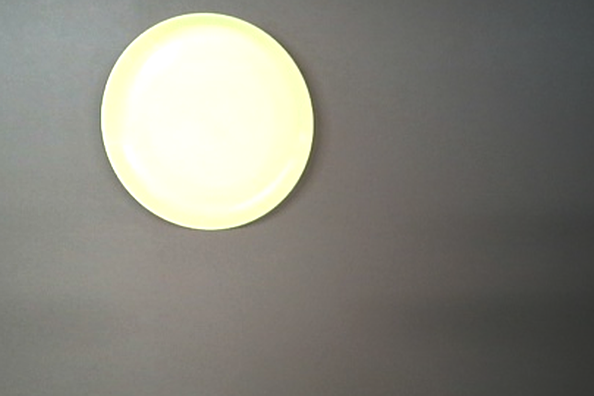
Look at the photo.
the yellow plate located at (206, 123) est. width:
18 cm
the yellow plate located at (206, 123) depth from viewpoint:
50 cm
